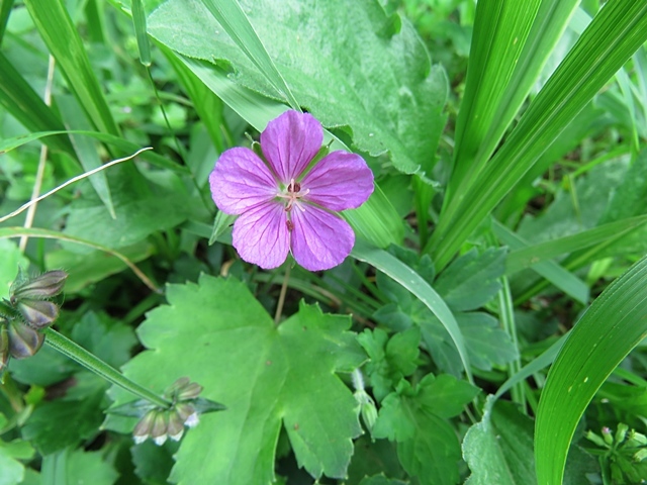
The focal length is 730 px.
Edge to edge, how wide is the purple flower at pixel x=290, y=196? -> 30 millimeters
Please estimate how far the purple flower at pixel x=290, y=196 lies from the flower petal at pixel x=339, y=182. -> 13 millimeters
How far away does the purple flower at pixel x=290, y=196 sit from the point where this was shot? -> 149 millimeters
